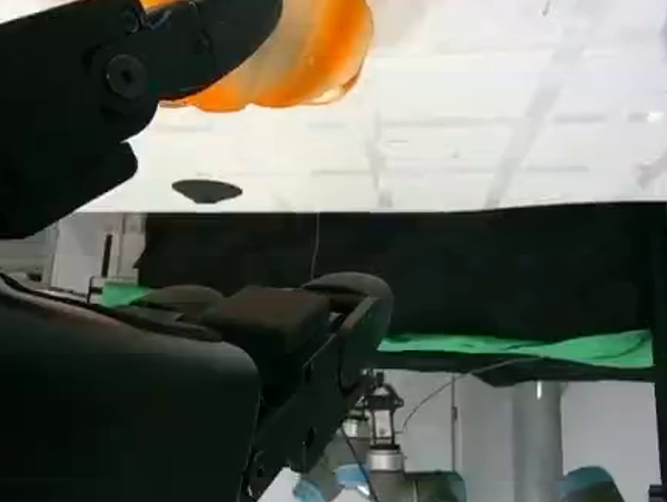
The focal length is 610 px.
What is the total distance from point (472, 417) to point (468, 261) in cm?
98.6

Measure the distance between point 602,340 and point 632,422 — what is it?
932 mm

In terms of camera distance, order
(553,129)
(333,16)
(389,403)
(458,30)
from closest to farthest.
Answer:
1. (333,16)
2. (458,30)
3. (553,129)
4. (389,403)

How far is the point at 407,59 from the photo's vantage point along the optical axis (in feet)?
0.87

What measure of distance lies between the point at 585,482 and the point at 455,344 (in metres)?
0.73

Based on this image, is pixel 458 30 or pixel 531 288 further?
pixel 531 288

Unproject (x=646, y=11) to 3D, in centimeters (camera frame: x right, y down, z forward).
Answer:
(11.4, -8.8, 22.8)

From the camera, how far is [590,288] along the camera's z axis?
791 mm

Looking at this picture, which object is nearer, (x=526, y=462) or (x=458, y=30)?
(x=458, y=30)

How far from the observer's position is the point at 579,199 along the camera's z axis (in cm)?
48.9

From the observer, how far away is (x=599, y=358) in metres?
0.86

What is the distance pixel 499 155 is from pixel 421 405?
144.8cm

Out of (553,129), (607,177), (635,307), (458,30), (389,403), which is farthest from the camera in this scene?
(389,403)

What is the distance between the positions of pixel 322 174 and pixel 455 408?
139.4 centimetres

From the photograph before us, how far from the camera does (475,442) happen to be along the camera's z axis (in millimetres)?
1665

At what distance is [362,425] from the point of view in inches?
54.73

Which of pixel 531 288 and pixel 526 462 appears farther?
pixel 526 462

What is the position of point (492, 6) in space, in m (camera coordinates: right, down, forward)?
(0.059, -0.090, 0.225)

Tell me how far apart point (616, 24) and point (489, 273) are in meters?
0.59

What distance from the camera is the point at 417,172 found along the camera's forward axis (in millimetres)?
437

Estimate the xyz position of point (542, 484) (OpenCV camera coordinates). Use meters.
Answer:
(0.490, 0.550, 1.526)

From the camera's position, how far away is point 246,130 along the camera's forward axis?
0.36m

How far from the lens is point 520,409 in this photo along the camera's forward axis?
1.58m
